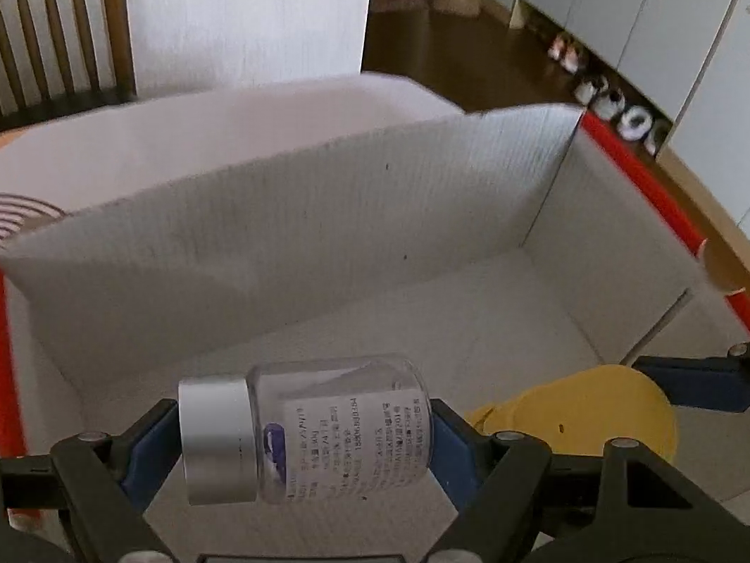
Is the statement that the jar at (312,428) outsizes the silver cap at (214,406) in real life untrue? Answer: no
If the length of the silver cap at (214,406) is found by multiplying the length of the jar by some factor, would a factor smaller than 1 be wrong? Answer: no
